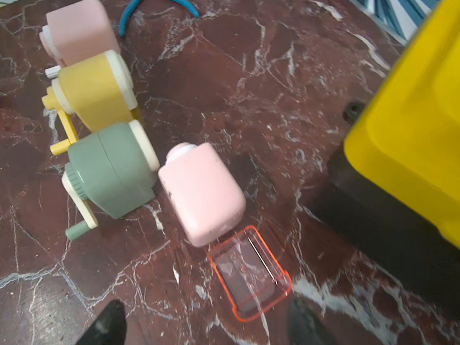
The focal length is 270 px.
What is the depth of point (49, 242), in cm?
28.1
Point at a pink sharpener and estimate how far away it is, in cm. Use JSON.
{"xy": [200, 192], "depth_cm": 21.6}
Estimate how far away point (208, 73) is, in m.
0.366
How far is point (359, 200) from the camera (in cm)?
18.5
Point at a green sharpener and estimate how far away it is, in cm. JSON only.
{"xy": [109, 172], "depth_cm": 22.6}
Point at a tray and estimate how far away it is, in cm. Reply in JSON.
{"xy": [251, 272], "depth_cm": 26.5}
